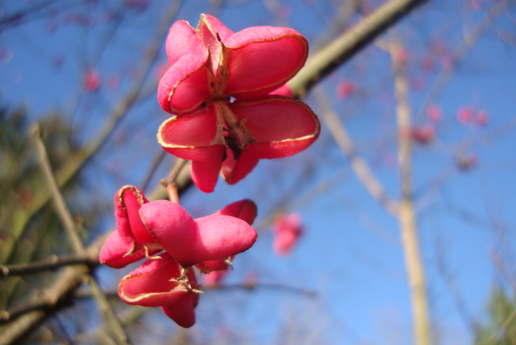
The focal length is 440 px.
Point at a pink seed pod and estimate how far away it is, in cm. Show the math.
Location: (233, 98)
Opposite edges: (230, 183), (235, 33)
Apparent size = √((235 − 230)² + (183 − 33)²) = 150 px
Real size ≈ 1.4 cm
Distance = focal length × real size / apparent size = 440 × 1.4 / 150 = 4.1 cm
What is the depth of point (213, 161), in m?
0.041
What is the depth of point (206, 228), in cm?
3.7
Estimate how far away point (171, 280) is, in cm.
3.9
